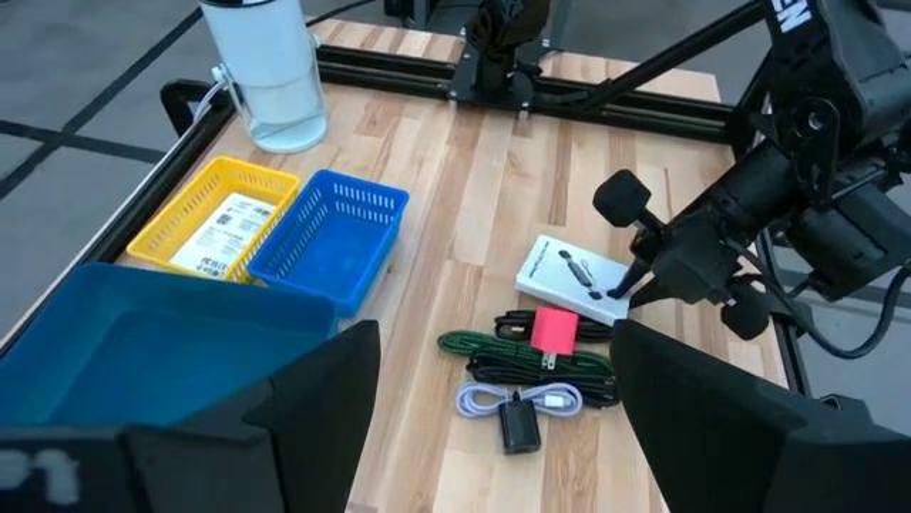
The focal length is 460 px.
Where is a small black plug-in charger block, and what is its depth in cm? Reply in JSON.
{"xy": [517, 411], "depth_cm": 39.7}
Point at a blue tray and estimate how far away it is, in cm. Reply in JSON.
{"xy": [320, 255], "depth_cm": 52.0}
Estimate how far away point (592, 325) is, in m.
0.47
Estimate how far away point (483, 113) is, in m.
0.69
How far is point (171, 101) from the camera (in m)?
0.65
